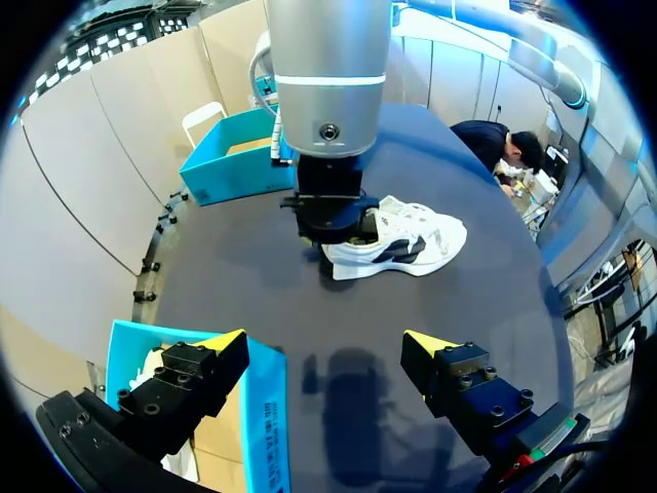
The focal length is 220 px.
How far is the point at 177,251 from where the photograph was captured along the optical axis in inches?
19.27

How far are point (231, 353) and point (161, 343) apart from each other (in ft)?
0.93

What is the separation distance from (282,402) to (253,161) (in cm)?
50.2

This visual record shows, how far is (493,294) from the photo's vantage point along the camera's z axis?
13.22 inches

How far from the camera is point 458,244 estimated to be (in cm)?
35.3

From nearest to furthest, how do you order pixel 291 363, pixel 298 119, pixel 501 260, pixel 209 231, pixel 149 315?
pixel 298 119
pixel 291 363
pixel 501 260
pixel 209 231
pixel 149 315

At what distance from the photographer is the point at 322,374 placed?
307 millimetres

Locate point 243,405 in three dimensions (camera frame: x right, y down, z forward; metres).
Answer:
(-0.084, 0.156, 0.170)

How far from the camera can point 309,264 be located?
423 mm

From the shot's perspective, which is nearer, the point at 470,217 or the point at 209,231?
the point at 470,217

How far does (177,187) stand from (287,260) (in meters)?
2.37

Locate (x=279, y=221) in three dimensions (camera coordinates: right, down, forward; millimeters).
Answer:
(-109, -71, 496)

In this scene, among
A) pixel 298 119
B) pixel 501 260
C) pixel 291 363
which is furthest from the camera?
pixel 501 260

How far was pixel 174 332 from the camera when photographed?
0.721ft

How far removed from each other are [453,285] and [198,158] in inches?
29.72

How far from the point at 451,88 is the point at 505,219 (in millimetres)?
2041

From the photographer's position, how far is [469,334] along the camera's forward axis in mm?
305

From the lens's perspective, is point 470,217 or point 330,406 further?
point 470,217

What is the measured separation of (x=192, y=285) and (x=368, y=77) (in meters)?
0.50

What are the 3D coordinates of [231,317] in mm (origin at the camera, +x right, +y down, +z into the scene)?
(-181, 126, 373)

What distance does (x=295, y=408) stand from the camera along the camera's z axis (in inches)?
10.91

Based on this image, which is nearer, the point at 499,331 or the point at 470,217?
the point at 499,331

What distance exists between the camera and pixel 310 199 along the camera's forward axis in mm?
232
